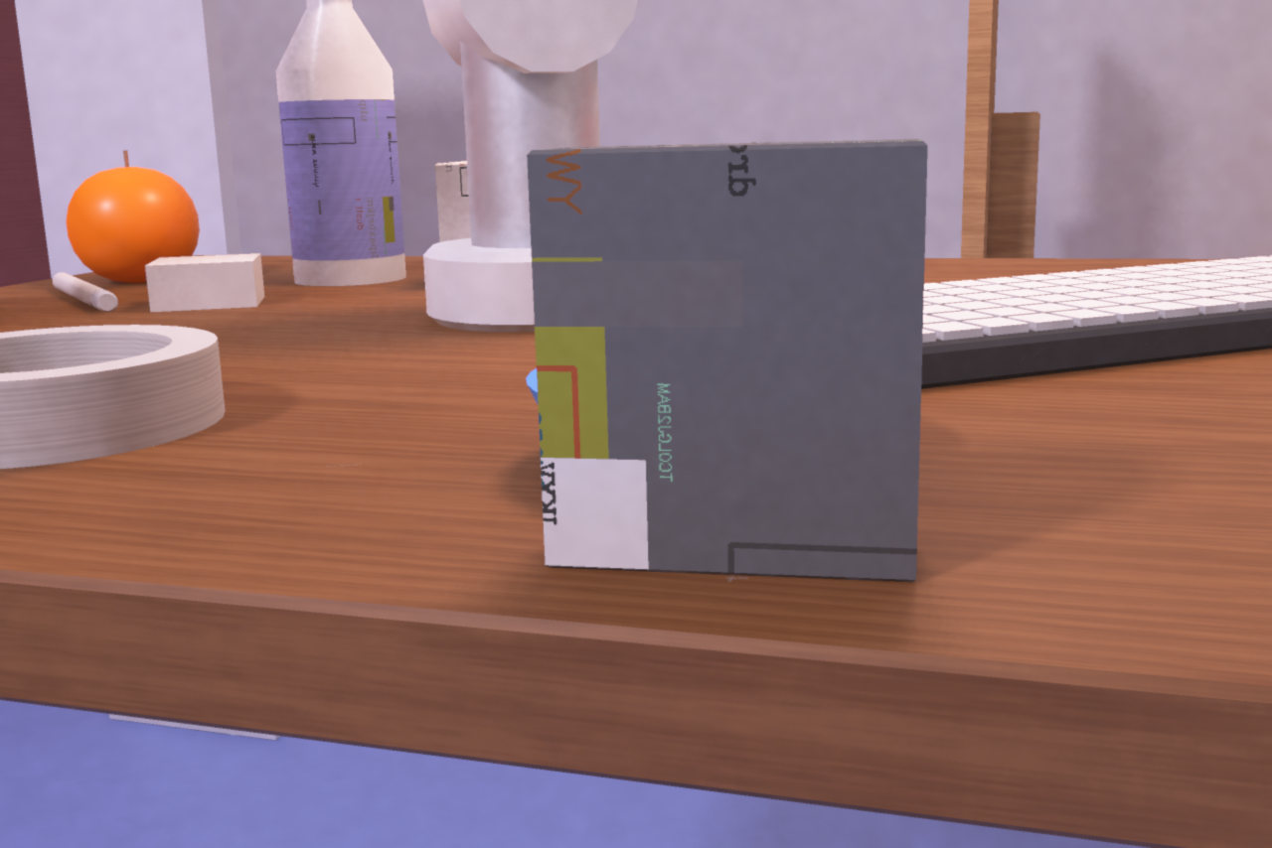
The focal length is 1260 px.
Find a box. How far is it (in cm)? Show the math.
Pixel: (730, 356)
Opposite edges: (727, 144), (727, 574)
Size in the image = 574 - 144 = 430 px
True size ≈ 8.2 cm
Depth = focal length × true size / size in the image = 1260 × 8.2 / 430 = 24.0 cm
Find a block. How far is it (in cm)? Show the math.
Pixel: (205, 282)
Opposite edges: (147, 285), (262, 279)
Size in the image = √((262 - 147)² + (285 - 279)²) = 115 px
True size ≈ 5.7 cm
Depth = focal length × true size / size in the image = 1260 × 5.7 / 115 = 62.5 cm
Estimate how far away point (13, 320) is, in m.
0.63
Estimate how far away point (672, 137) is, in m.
3.01
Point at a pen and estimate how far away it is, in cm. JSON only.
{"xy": [85, 292], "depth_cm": 67.1}
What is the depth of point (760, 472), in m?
0.24
